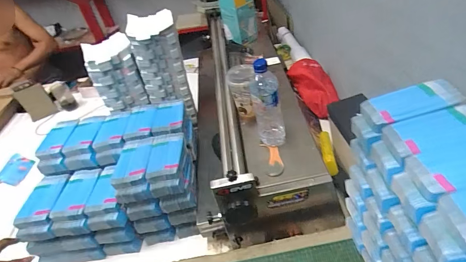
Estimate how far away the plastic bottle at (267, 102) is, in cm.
72.3
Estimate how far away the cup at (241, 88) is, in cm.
82.7
